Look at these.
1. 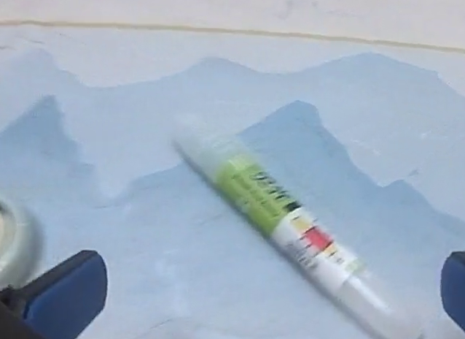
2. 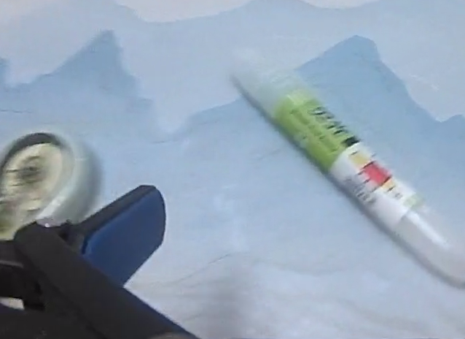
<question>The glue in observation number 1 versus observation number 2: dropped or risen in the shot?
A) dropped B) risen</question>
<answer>A)</answer>
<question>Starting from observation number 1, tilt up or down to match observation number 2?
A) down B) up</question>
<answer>A)</answer>
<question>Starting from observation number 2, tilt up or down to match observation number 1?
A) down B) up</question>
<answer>B)</answer>
